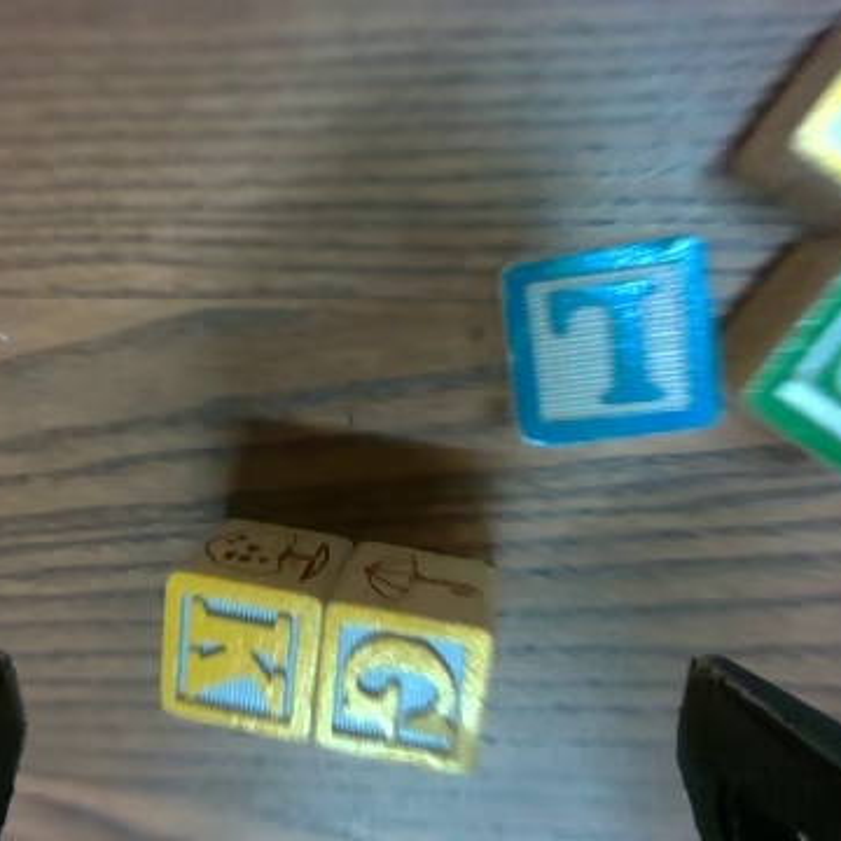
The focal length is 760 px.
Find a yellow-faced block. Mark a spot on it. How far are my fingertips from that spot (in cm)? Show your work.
Where the fingertips would meet: at (344, 696), depth ≈ 9.5 cm
Yellow-faced block: at (407, 627), depth ≈ 13.1 cm
Forward = object depth - fingertip depth = 13.1 - 9.5 = 3.6 cm
Right of the fingertips ≈ 1.1 cm
Down from the fingertips ≈ 0.1 cm
Straight-line distance = √(forward² + right² + down²) = √(3.6² + 1.1² + 0.1²) = 3.8 cm
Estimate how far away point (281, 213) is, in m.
0.152
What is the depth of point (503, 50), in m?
0.139
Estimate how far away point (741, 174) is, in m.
0.134
